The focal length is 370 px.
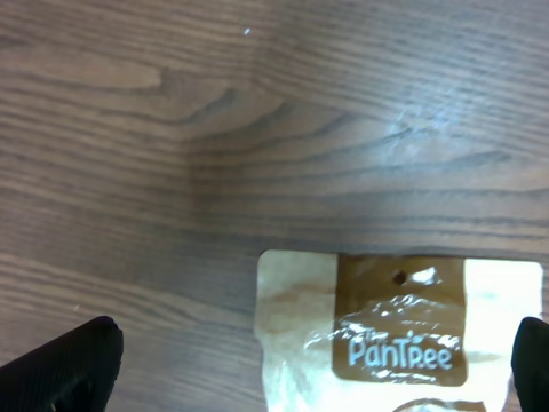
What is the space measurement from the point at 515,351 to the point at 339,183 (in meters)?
0.126

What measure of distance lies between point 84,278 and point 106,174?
0.214 ft

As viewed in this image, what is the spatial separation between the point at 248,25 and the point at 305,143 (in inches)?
2.55

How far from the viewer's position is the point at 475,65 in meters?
0.174

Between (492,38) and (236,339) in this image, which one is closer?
(492,38)

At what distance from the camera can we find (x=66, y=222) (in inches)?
8.79

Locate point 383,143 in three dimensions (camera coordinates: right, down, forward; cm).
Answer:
(5.7, -3.2, 18.8)

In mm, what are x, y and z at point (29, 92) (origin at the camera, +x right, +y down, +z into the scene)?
(-130, -61, 210)

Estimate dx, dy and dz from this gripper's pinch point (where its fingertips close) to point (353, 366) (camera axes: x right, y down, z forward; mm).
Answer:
(33, 49, 93)

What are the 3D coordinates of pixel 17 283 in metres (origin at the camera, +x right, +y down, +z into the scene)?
(-0.153, 0.046, 0.237)

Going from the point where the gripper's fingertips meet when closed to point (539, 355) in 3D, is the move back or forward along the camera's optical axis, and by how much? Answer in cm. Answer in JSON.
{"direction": "back", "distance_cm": 2.3}

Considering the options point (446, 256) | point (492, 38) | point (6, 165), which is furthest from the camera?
point (6, 165)

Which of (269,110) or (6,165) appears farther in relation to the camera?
(6,165)

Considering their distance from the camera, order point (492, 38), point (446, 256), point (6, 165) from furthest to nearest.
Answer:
point (6, 165) → point (446, 256) → point (492, 38)

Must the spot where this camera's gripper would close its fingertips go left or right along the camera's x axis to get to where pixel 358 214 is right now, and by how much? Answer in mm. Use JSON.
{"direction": "right", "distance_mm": 37}

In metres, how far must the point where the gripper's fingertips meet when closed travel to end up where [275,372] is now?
0.129

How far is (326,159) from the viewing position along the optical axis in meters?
0.194

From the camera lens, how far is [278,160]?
0.650ft

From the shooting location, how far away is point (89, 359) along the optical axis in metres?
0.086

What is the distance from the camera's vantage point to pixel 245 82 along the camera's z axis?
193 mm

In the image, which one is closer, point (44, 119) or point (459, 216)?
point (459, 216)

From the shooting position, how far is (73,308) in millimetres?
235

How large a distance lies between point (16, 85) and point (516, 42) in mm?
258

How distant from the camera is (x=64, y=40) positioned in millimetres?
202

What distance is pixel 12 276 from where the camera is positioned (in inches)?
9.30

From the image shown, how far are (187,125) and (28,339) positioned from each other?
0.170 meters

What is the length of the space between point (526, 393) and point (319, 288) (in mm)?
126
